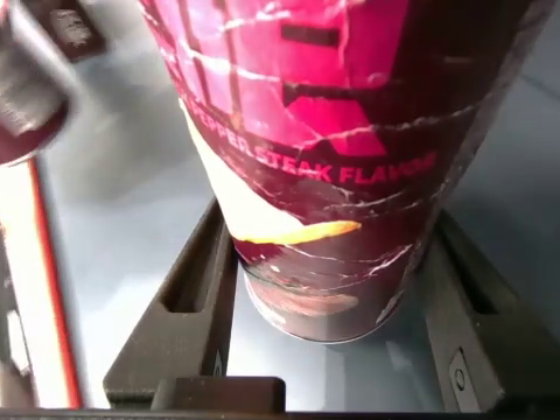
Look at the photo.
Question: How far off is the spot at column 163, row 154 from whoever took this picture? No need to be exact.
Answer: 28 centimeters

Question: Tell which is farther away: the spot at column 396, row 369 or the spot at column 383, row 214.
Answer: The spot at column 396, row 369

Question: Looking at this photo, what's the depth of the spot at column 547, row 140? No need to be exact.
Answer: 20 centimeters

